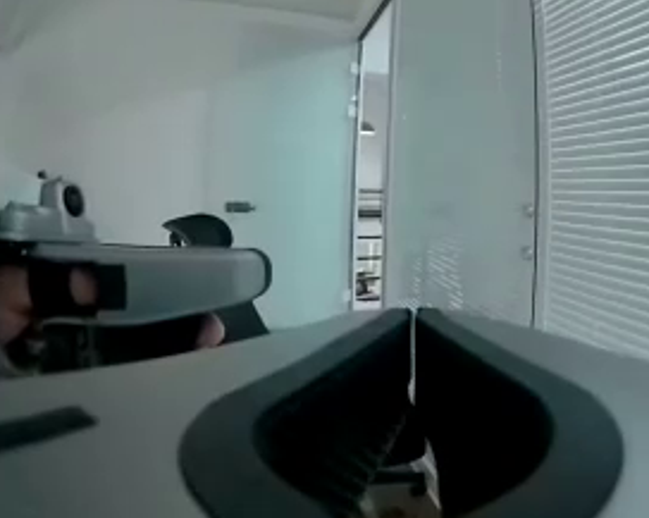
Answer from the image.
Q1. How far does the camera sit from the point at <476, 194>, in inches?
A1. 37.3in

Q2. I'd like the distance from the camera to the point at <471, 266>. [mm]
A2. 996mm

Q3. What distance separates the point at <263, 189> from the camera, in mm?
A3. 2520mm

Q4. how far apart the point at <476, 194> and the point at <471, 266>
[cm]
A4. 20.9cm

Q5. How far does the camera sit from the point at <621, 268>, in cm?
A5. 51.0cm

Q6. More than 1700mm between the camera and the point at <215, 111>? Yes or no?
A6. yes

